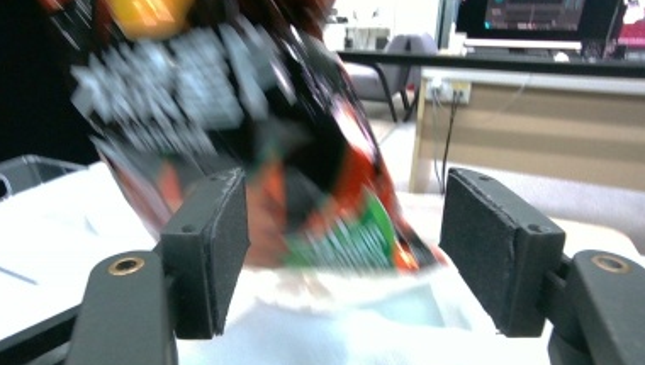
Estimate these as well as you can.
What distance is the spot at pixel column 460, row 146 from the camera at, in meters? Roughly is fine. Number only.
1.5
How far does the camera sit from the spot at pixel column 372, row 0, in meters? Roughly is fine. Number only.
4.8
Estimate how far from the lens the spot at pixel column 43, row 231 is. Give it in meters. Roughly is fine. Number only.
0.5
So how far away from us is the spot at pixel column 431, row 43 in this picture, in meters? Roughly is fine. Number only.
3.4
Looking at this photo, what's the depth of the spot at pixel column 577, row 58, in meters? Roughly is fine. Number only.
1.5
depth of the spot at pixel column 416, row 46
Give it in meters. Roughly is fine. Number only.
3.2
Estimate the camera's range to the spot at pixel column 530, row 172. Give it in meters. Roughly is fine. Number only.
1.5
How far would I have to move to get from the spot at pixel column 416, row 46 to the spot at pixel column 530, row 172 in a straight line, in meters? Roughly is fine. Number only.
2.0
